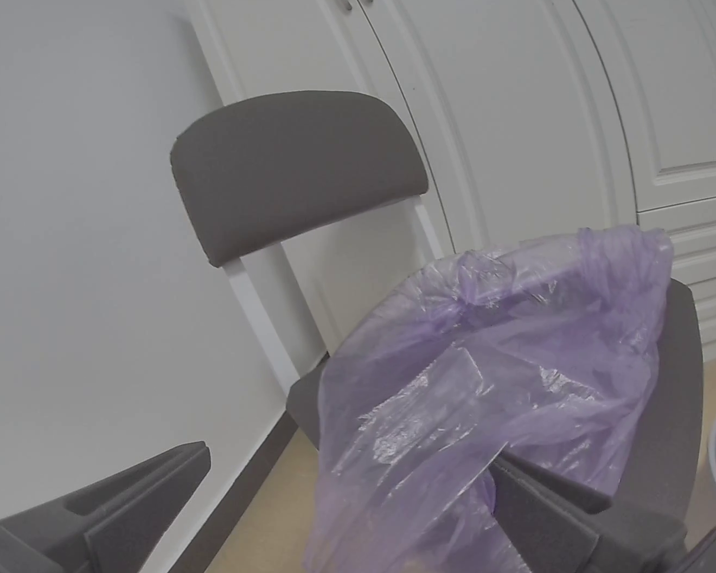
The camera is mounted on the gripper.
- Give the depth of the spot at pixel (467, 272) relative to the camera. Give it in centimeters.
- Approximately 30.8 cm.
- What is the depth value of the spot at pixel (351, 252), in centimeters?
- It's roughly 65.5 cm from the lens.
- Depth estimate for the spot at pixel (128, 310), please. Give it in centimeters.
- Looks like 49.7 cm.
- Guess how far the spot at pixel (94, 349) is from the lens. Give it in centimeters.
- I'd estimate 41.3 cm.
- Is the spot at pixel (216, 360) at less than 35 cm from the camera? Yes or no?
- No.
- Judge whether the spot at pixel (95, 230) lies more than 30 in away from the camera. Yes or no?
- No.
